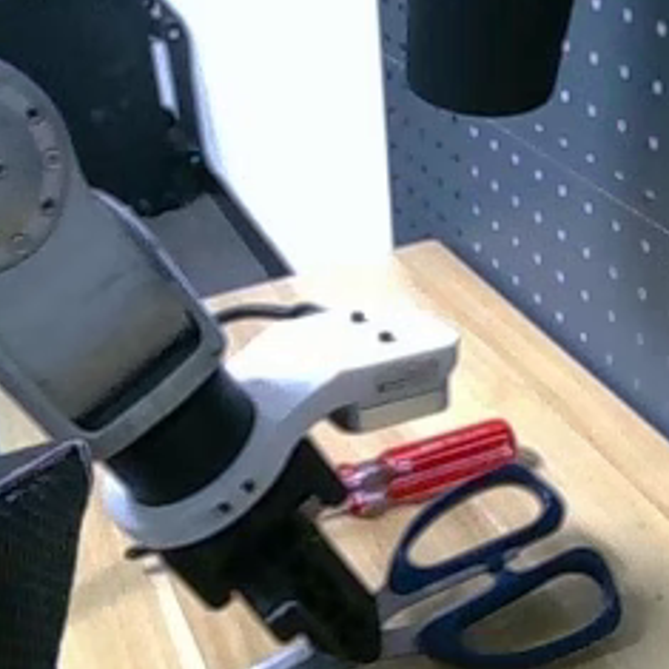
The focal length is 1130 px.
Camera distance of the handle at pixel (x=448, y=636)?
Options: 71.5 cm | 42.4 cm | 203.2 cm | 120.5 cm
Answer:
42.4 cm
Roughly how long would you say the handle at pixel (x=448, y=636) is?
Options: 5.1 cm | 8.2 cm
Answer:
8.2 cm
